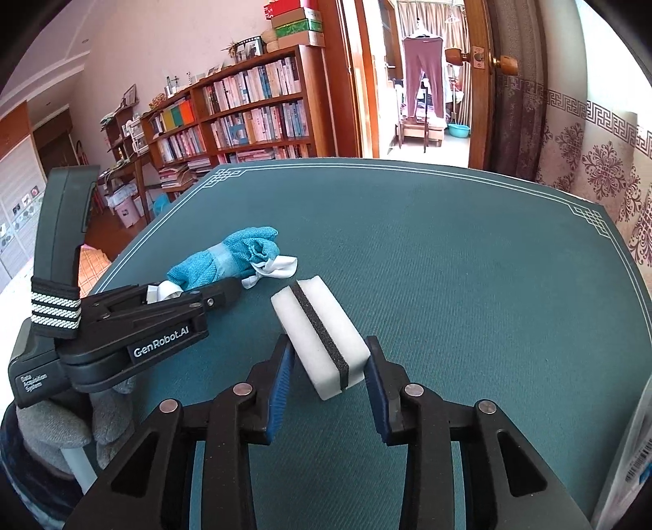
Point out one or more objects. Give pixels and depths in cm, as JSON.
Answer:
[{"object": "sponge", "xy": [318, 338], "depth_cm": 10.8}]

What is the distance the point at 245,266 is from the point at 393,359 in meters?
0.13

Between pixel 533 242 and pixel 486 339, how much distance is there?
0.14 metres

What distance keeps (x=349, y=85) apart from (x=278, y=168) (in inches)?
41.22

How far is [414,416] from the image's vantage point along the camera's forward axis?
0.07 meters

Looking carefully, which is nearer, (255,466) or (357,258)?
(255,466)

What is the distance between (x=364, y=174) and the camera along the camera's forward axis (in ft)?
1.08

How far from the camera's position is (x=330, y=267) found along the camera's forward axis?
0.712 feet

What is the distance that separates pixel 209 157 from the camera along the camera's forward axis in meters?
1.46

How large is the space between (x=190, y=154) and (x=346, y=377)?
200.9 centimetres

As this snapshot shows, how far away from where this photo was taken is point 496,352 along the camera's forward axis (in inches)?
5.43

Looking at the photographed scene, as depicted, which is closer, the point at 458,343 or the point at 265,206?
the point at 458,343

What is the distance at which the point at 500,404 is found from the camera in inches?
4.48

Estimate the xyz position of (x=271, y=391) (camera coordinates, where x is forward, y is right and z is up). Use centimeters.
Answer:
(7.7, -1.9, -3.9)

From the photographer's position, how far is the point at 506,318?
0.15m

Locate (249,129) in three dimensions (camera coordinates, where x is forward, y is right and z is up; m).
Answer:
(1.256, -0.458, 0.868)

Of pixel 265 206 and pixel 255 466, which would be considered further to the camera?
pixel 265 206

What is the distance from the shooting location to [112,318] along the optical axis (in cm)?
9.6
